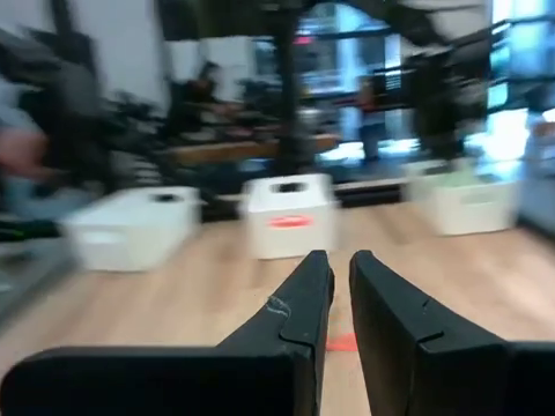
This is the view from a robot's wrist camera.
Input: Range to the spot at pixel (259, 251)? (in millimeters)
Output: Its depth is about 573 mm.
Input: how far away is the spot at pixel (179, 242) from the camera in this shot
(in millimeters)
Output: The camera is 670 mm from the spot at pixel (179, 242).
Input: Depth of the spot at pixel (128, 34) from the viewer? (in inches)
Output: Around 125.1 in.
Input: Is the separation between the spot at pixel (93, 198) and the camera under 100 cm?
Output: Yes
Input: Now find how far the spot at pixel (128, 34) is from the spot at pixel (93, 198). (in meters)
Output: Around 2.938 m.
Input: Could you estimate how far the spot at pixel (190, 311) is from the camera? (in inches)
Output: The camera is 18.3 in from the spot at pixel (190, 311).
